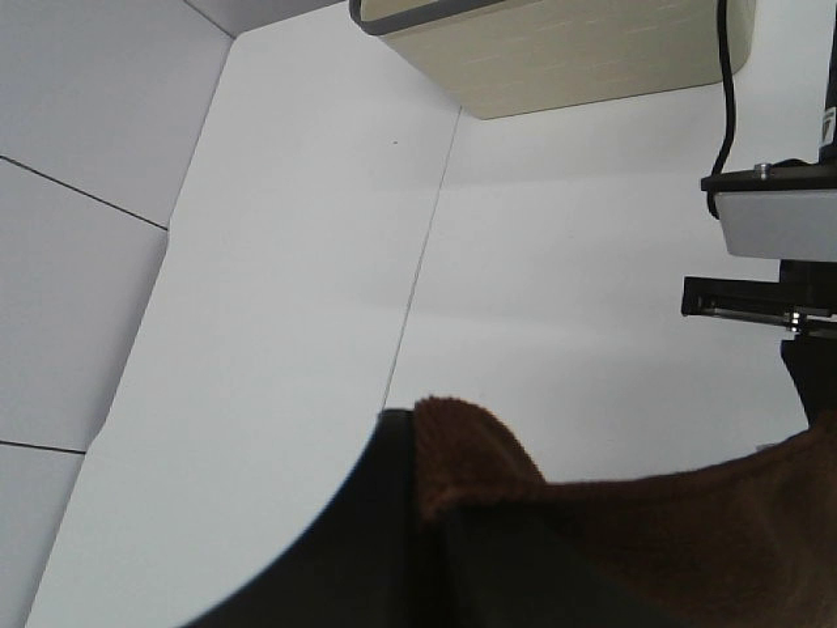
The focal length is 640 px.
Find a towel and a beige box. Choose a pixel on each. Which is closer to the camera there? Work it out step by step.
Towel: at (484, 452), depth ≈ 9.8 cm
Beige box: at (563, 54), depth ≈ 61.6 cm
Comparison: 9.8 < 61.6
Closer: towel
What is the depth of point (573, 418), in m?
0.601
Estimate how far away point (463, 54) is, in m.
0.644
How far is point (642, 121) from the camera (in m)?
0.654
